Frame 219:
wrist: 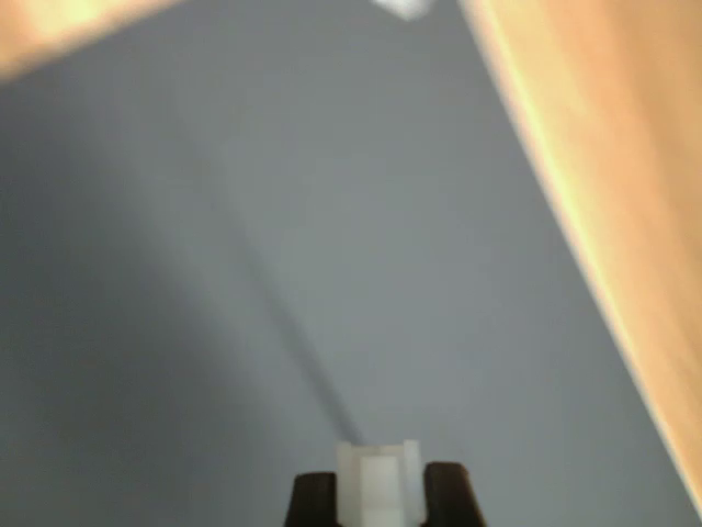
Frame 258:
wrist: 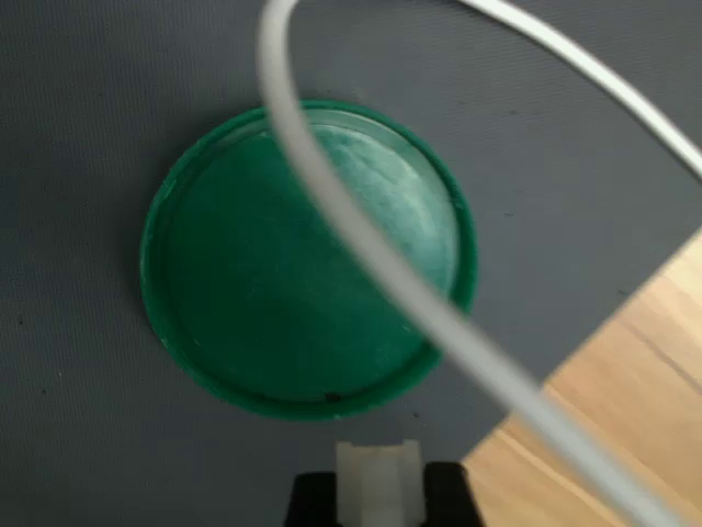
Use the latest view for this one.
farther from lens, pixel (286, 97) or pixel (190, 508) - pixel (190, 508)
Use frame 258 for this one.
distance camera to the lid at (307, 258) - 18.3 centimeters
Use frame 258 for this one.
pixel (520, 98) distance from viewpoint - 18.0 centimeters
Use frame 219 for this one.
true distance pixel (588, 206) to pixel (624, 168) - 2.5 centimeters
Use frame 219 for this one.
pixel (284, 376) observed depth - 29.1 centimeters
